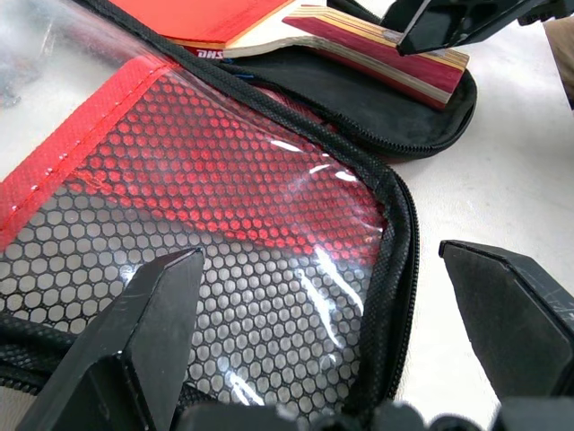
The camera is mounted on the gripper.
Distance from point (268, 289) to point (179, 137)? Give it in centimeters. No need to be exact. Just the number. 7
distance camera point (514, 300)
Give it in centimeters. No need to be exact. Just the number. 7
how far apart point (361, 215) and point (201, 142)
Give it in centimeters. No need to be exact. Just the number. 7
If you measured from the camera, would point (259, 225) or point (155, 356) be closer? point (155, 356)
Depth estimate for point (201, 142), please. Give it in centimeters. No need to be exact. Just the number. 14
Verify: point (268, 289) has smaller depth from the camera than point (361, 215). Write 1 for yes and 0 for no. 1
